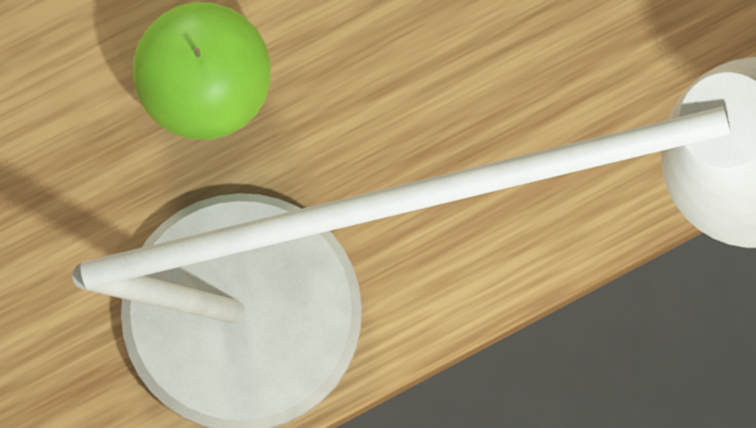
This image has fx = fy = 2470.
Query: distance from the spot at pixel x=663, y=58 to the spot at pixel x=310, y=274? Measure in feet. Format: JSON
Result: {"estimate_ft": 0.7}
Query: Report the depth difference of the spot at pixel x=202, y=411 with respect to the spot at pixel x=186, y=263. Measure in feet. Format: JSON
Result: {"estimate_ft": 0.6}
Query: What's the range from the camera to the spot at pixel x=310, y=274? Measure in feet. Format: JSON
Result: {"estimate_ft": 4.1}
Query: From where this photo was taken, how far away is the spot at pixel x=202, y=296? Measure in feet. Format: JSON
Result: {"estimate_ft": 3.9}
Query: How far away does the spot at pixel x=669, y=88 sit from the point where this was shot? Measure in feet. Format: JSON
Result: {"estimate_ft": 4.2}
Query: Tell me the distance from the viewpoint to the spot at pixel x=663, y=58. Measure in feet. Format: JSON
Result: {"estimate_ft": 4.2}
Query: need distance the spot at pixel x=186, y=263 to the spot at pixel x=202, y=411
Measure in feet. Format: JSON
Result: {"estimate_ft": 0.6}
